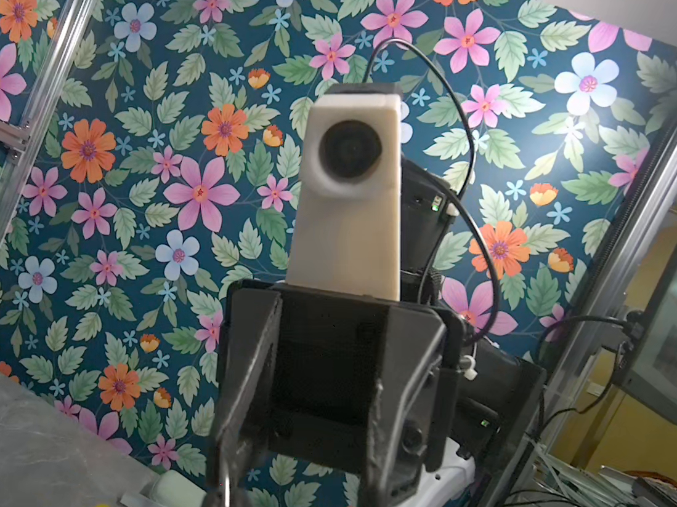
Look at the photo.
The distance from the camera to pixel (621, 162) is 78 cm.
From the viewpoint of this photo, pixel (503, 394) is 40 cm away.
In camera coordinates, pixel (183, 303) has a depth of 73 cm.
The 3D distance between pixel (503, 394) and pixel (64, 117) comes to 84 cm.
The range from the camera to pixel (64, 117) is 73 cm.
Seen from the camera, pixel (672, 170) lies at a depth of 75 cm.
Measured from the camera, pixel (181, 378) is 72 cm away.
